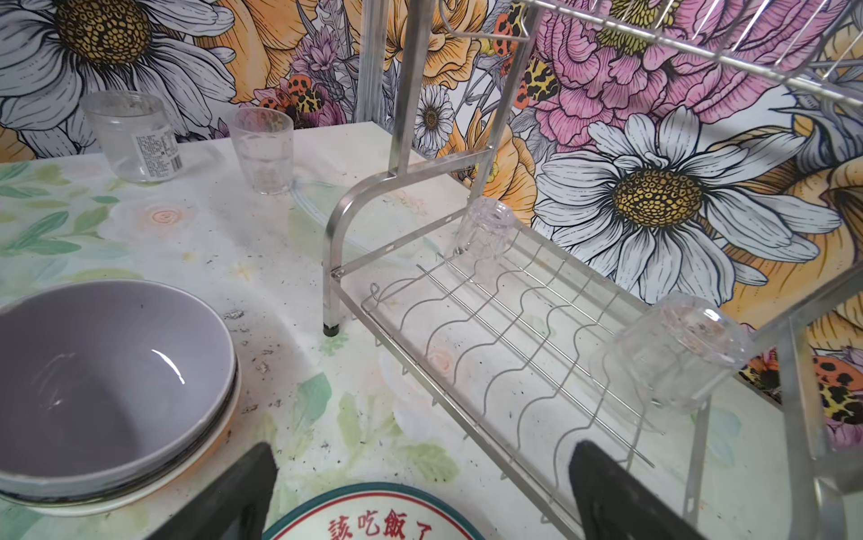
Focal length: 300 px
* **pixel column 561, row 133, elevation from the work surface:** 14.4 centimeters.
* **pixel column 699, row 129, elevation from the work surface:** 21.3 centimeters.
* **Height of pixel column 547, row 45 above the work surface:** 23.4 centimeters.
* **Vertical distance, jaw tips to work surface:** 17.7 centimeters.
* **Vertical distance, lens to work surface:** 27.7 centimeters.
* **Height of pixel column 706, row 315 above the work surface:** 14.1 centimeters.
